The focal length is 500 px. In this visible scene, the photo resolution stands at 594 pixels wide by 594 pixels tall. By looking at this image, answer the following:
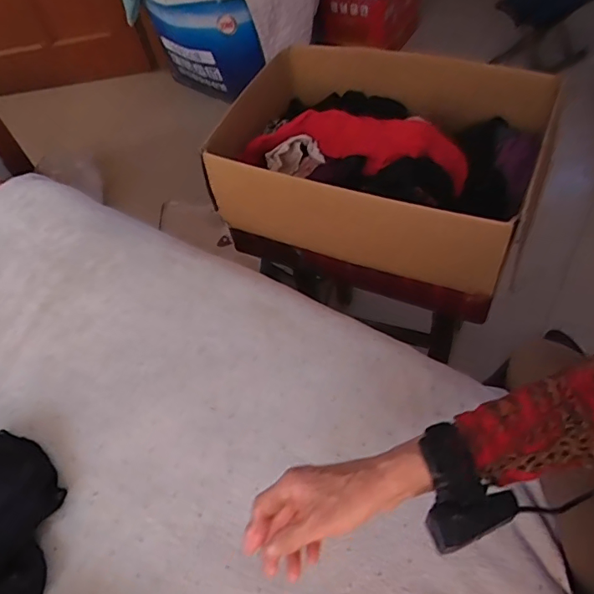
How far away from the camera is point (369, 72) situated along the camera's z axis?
2.807ft

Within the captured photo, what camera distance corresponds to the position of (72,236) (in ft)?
2.598

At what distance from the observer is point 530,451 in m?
0.373

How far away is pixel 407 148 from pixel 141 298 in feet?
1.477

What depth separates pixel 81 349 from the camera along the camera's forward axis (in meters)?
0.681

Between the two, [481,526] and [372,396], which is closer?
[481,526]

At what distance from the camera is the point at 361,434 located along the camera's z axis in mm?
578

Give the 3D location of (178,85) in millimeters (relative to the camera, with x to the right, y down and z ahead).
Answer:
(-463, -825, 1961)

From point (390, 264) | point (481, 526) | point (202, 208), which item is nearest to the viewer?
point (481, 526)

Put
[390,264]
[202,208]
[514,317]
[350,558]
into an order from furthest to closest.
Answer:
[514,317]
[202,208]
[390,264]
[350,558]

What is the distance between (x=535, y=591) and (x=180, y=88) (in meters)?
1.971

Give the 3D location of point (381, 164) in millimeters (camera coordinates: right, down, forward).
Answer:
(127, -200, 758)

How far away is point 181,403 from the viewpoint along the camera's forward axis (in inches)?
24.29

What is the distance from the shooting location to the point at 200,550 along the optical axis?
52.3cm

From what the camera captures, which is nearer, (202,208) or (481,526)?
(481,526)

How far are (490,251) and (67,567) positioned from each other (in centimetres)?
60.9

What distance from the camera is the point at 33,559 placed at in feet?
1.720

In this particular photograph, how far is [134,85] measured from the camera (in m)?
1.692

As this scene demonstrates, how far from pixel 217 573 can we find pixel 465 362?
118.2 centimetres

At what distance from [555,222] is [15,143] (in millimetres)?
1659

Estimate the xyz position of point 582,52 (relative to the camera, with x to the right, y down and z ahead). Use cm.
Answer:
(113.0, -96.8, 198.5)

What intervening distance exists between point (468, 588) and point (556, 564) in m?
0.097

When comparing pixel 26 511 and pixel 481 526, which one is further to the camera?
pixel 26 511
